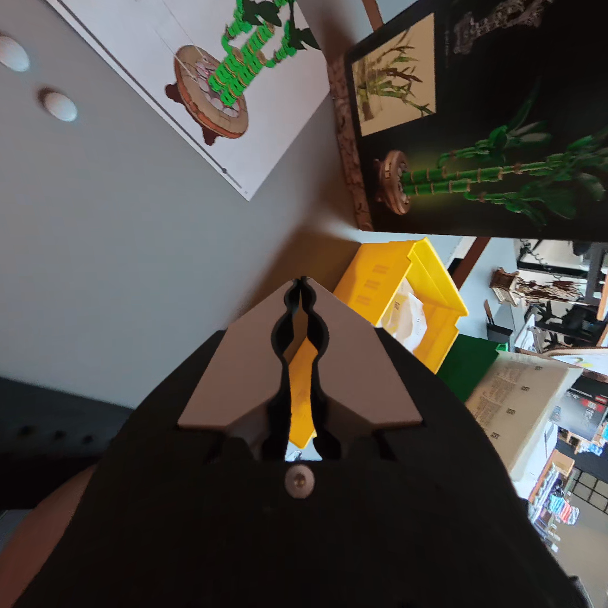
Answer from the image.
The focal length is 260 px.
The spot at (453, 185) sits 244 mm from the camera.
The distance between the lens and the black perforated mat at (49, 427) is 210 mm.
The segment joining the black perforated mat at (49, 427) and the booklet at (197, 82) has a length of 315 mm.
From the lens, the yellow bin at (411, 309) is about 374 mm away.
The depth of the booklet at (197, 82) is 219 mm.
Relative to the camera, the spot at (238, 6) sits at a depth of 220 mm.
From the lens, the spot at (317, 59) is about 271 mm away.
